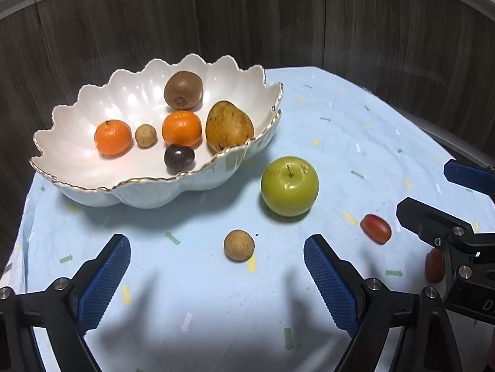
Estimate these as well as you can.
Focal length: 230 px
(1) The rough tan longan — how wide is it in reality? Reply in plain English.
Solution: The real width of the rough tan longan is roughly 1 inch.
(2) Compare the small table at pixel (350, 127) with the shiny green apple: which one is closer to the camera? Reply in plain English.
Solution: Checking the small table against the shiny green apple, the one with less depth is the shiny green apple.
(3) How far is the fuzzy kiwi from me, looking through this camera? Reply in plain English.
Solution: From the look of it, the fuzzy kiwi is 12 inches from the camera.
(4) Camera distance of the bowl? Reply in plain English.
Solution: The bowl lies at roughly 9 inches from the camera.
